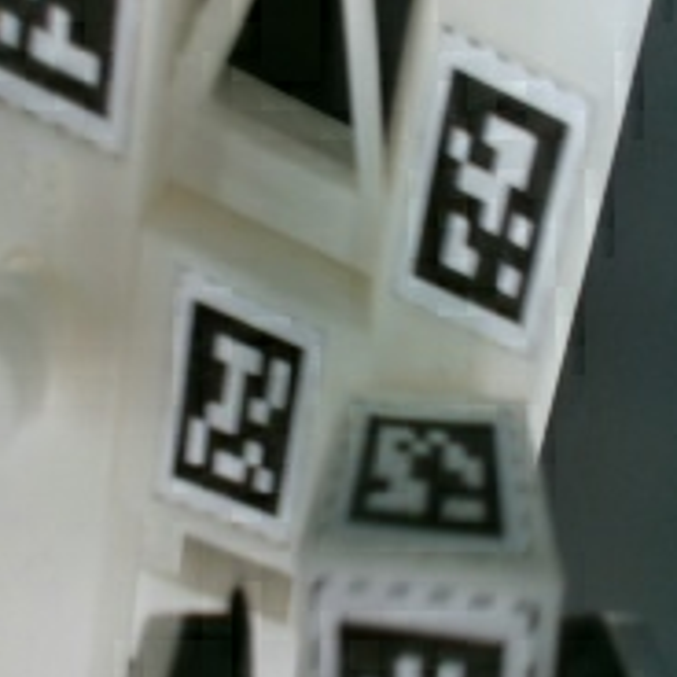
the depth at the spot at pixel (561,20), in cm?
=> About 9.7 centimeters from the camera.
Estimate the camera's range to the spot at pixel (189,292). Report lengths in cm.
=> The depth is 9.6 centimeters.
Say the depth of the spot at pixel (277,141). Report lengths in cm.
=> About 11.3 centimeters.
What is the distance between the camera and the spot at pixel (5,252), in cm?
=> Somewhere near 9.5 centimeters.
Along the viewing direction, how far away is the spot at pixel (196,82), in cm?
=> I'd say 11.0 centimeters.
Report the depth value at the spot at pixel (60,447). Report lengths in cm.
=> About 10.0 centimeters.
